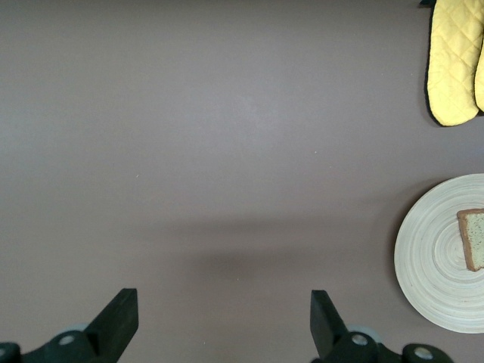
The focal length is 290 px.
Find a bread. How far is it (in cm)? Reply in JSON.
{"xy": [473, 238], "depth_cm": 54.4}
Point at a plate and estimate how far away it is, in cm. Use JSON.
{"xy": [431, 257], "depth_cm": 54.6}
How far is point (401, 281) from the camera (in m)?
0.547
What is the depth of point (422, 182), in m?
0.552
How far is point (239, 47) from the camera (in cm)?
53.7
